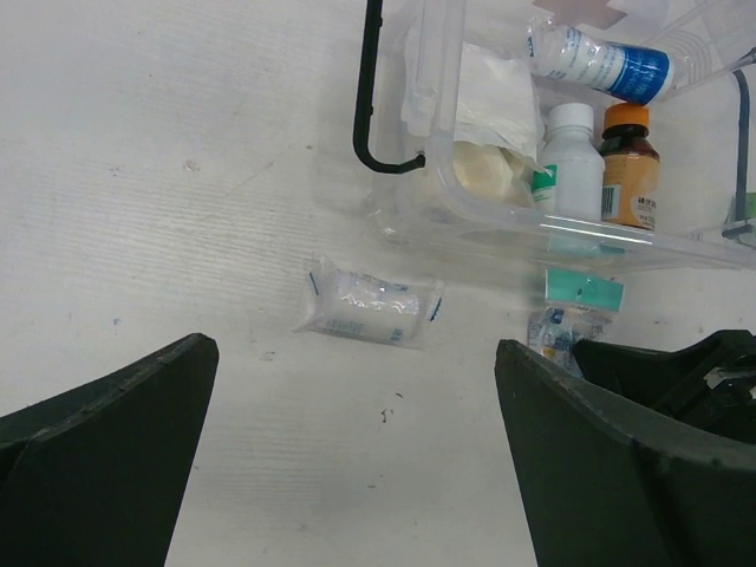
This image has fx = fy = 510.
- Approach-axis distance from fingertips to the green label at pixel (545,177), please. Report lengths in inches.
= 7.3
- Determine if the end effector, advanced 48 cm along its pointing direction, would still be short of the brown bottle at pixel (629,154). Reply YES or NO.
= NO
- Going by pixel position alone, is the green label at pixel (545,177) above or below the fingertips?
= above
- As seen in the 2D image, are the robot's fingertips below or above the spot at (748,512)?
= above
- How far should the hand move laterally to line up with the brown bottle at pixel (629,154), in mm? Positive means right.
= 174
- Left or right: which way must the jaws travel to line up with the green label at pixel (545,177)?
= right
